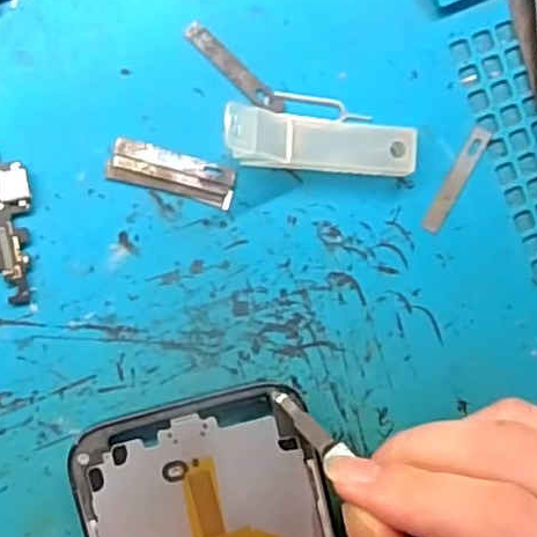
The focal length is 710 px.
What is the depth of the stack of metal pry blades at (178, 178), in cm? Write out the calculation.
Opposite edges: (109, 156), (233, 190)
Physical size ≈ 3.7 cm
Apparent size = √((233 - 109)² + (190 - 156)²) = 129 px
Depth = focal length · physical size / apparent size = 710 · 3.7 / 129 = 20.4 cm
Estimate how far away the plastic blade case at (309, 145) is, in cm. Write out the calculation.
Opposite edges: (224, 132), (417, 160)
Physical size ≈ 5.5 cm
Apparent size = √((417 - 224)² + (160 - 132)²) = 195 px
Depth = focal length · physical size / apparent size = 710 · 5.5 / 195 = 20.0 cm
